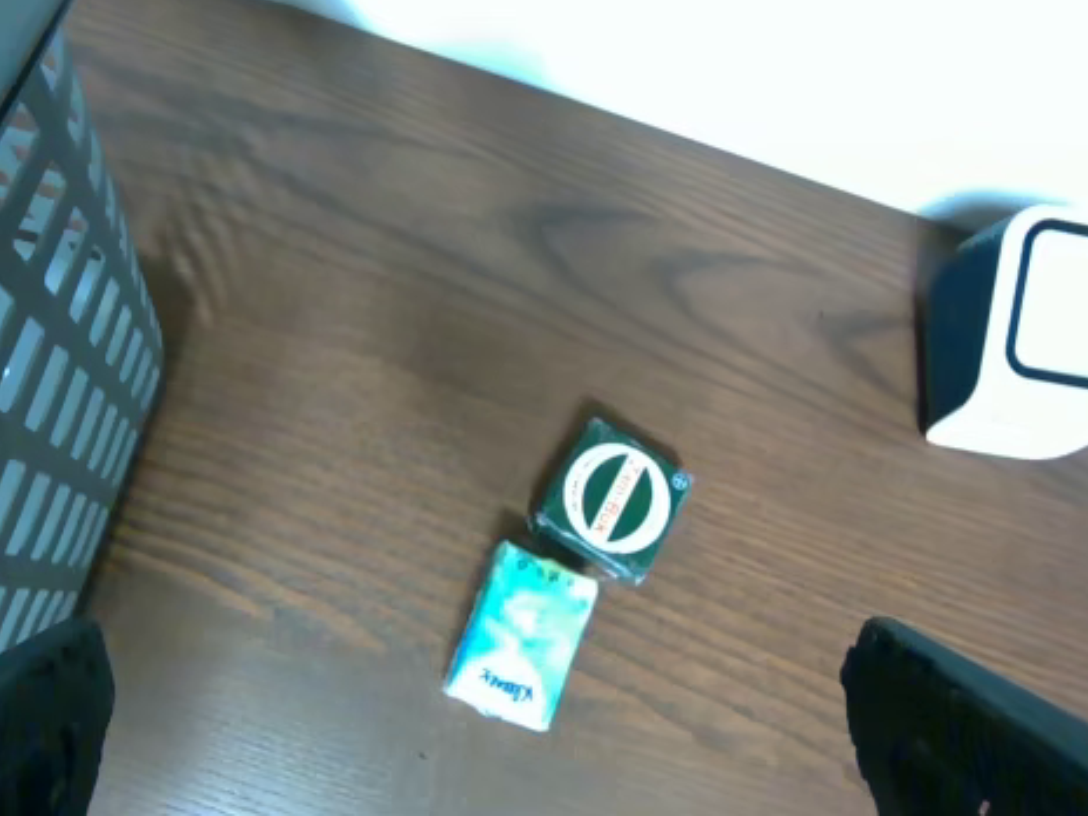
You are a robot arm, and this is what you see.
depth to the white barcode scanner - 39 centimeters
true width of the teal pack seen at (517, 653) - 5 centimeters
the teal pack seen at (517, 653) estimated length - 8 centimeters
